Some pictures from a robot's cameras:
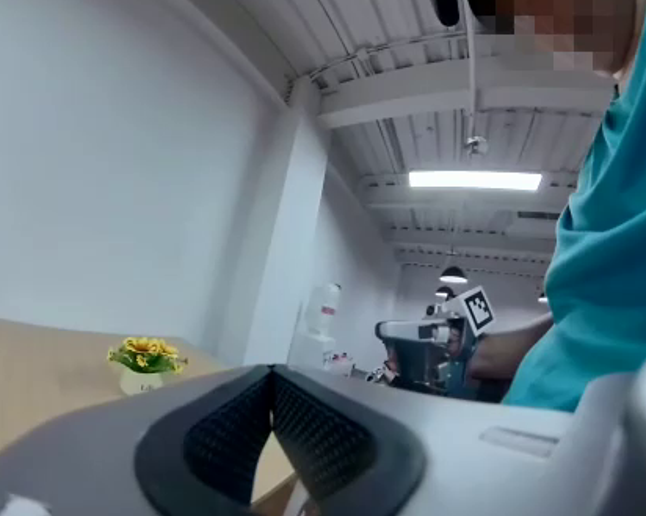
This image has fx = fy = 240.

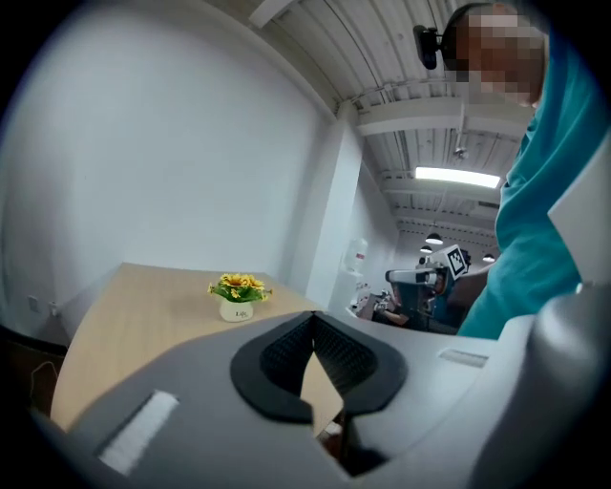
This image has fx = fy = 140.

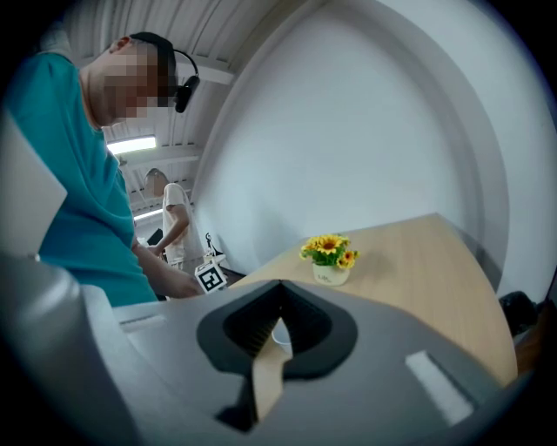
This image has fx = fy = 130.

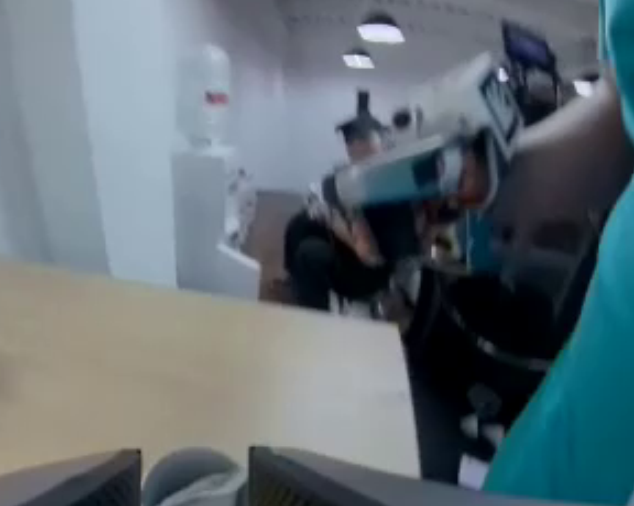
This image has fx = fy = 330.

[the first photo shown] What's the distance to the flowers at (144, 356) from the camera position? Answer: Approximately 483 mm
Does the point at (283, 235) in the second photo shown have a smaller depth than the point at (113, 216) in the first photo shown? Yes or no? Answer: No
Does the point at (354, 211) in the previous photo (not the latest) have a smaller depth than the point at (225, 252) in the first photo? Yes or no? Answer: Yes
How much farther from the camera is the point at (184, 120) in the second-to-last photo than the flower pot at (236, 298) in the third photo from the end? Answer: 1068 mm
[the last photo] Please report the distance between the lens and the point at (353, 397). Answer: Approximately 397 mm
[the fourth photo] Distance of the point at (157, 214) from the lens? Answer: Approximately 1191 mm
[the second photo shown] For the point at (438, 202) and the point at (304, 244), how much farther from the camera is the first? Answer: Approximately 1633 mm
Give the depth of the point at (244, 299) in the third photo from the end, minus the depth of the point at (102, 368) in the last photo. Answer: 129 mm
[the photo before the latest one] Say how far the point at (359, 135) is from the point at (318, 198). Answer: Approximately 503 mm
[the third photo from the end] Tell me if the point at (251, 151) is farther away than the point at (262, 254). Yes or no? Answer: No
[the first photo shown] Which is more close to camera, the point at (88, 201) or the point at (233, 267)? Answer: The point at (88, 201)
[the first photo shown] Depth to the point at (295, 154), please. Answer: Approximately 1609 mm
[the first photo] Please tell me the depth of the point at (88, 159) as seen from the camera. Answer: Approximately 626 mm
